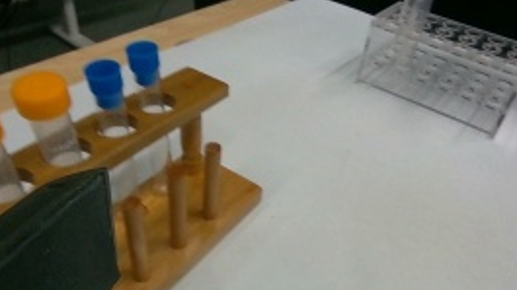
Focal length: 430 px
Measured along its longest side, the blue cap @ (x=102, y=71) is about 2.2 centimeters.
